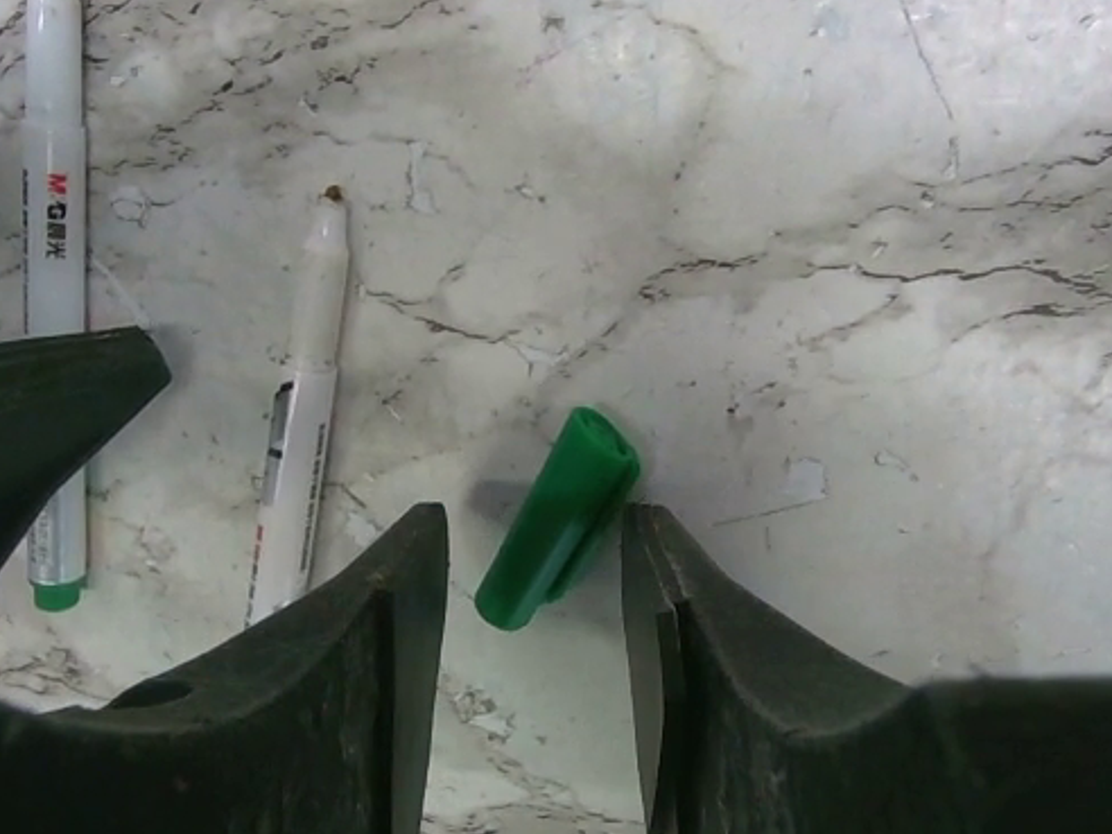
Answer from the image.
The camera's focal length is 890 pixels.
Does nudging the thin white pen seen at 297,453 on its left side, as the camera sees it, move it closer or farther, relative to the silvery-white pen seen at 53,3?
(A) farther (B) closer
(A) farther
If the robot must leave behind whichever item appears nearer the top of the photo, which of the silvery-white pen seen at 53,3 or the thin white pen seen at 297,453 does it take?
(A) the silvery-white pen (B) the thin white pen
(B) the thin white pen
